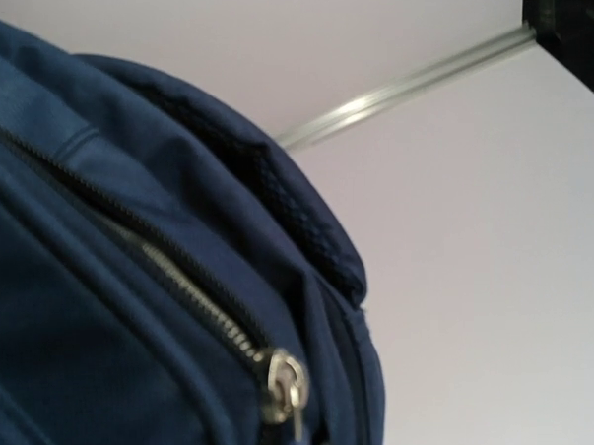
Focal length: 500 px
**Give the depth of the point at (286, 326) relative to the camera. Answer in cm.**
About 11.1 centimetres from the camera.

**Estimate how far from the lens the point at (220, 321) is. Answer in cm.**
Looks like 9.4 centimetres.

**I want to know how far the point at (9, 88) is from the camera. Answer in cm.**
Around 11.2 centimetres.

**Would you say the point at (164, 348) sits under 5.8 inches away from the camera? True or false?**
True

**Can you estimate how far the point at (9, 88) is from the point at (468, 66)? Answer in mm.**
~832 millimetres

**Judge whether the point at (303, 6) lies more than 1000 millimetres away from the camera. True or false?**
False

